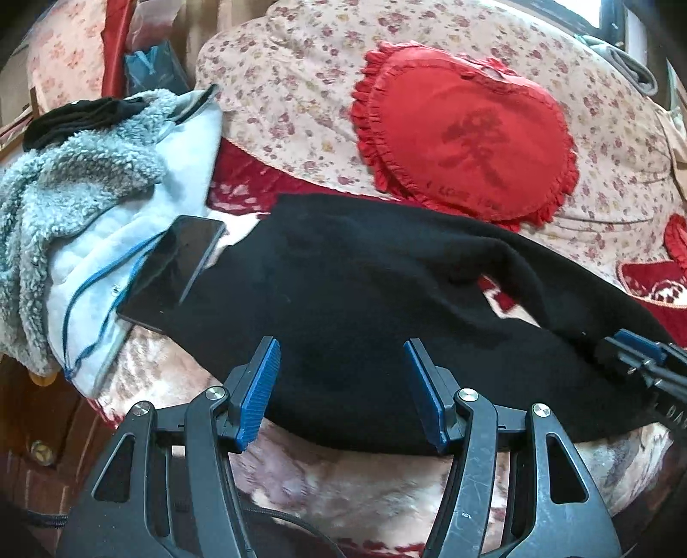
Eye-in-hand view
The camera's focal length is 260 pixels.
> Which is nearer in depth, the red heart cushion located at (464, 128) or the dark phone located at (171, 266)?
the dark phone
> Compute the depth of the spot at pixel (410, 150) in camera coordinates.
approximately 37.1 centimeters
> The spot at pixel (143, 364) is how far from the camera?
approximately 18.5 centimeters
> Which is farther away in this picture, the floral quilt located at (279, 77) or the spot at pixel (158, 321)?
the floral quilt located at (279, 77)
